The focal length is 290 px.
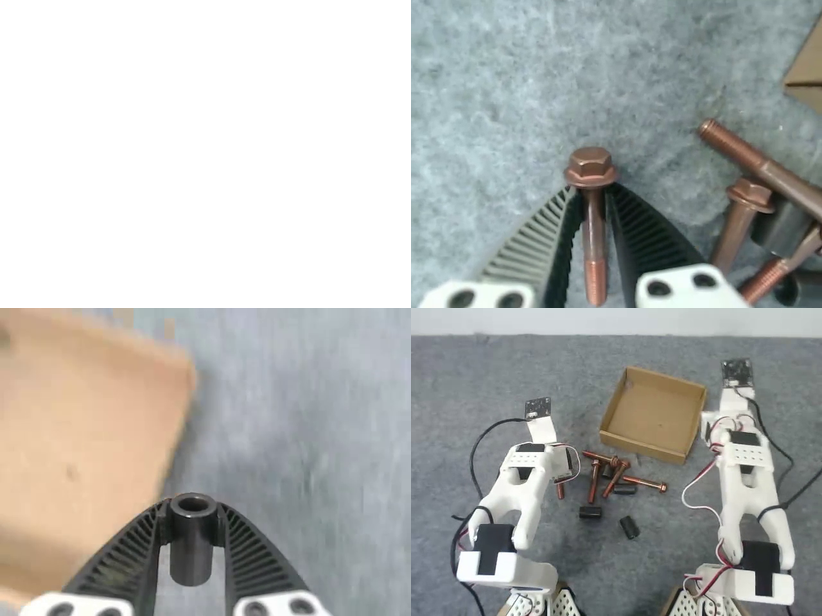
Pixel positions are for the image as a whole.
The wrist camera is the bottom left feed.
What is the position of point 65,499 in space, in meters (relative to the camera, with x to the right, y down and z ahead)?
(-0.101, 0.029, 0.216)

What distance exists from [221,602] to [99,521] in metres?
0.10

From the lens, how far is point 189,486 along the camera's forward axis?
0.23 meters

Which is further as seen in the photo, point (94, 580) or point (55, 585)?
point (55, 585)

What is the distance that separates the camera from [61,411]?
9.23 inches

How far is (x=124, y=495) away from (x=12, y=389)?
12.8 centimetres

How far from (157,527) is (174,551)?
17mm

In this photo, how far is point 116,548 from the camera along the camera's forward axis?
9.8cm

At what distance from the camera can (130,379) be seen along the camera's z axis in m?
0.24

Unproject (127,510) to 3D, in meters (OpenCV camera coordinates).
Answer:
(-0.055, 0.038, 0.215)

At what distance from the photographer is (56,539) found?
20.8cm

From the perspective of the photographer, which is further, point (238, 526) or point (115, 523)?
point (115, 523)

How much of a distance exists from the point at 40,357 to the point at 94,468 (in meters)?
0.11

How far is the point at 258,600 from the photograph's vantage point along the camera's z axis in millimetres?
76

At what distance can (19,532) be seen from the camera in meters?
0.21

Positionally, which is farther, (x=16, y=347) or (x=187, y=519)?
(x=16, y=347)

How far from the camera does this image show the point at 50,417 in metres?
0.23

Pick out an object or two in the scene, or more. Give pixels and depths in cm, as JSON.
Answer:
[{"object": "black sleeve", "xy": [191, 543], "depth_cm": 11.6}]
